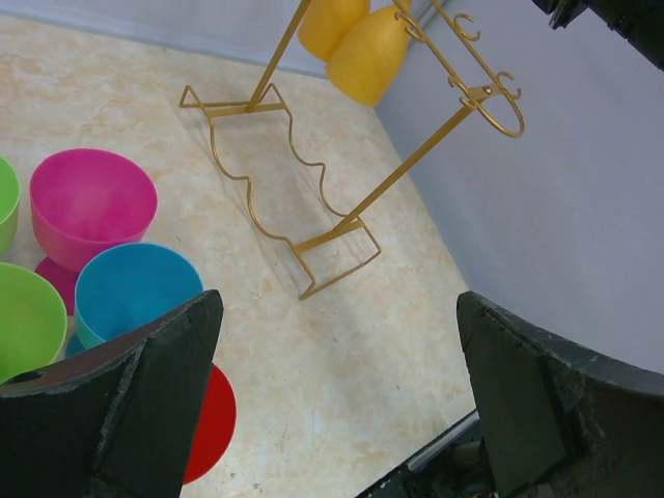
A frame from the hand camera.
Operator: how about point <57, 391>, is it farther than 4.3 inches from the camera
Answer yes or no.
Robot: No.
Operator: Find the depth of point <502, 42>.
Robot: I'd estimate 29.5 inches.
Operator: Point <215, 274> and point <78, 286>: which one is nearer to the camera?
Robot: Point <78, 286> is the nearer one.
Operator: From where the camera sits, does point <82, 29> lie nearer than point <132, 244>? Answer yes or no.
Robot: No.
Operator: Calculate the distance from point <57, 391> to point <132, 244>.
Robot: I get 10.1 inches.
